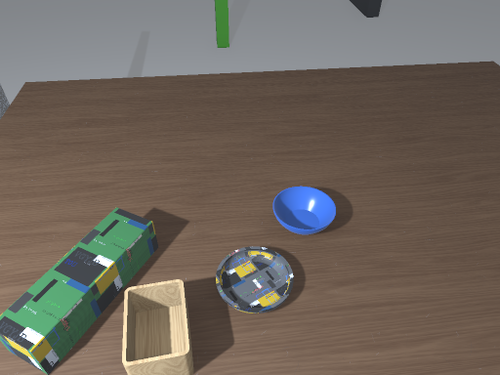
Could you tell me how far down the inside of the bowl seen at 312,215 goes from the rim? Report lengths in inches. 1.1 in.
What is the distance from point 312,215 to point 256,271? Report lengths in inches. 5.2 in.
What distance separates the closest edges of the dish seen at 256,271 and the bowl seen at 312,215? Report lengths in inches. 1.6 in.
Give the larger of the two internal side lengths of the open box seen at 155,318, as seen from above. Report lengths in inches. 3.2 in.
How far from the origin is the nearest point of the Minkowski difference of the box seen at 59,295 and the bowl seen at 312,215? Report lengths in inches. 6.4 in.
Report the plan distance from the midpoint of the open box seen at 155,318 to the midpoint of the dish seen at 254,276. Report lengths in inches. 5.0 in.
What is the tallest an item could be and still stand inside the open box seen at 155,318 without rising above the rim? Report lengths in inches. 1.8 in.
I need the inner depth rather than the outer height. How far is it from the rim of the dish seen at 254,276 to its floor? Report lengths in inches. 0.6 in.
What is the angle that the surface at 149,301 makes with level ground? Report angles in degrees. 90°.
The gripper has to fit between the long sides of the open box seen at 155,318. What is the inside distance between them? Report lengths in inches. 2.2 in.
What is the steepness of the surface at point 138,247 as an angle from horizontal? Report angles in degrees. 90°.
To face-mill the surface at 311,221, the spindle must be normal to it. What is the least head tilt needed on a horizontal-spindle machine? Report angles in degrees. 90°.
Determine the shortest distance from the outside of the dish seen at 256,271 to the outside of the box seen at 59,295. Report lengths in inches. 3.7 in.
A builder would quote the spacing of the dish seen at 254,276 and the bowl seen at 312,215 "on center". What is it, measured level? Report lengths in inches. 5.1 in.
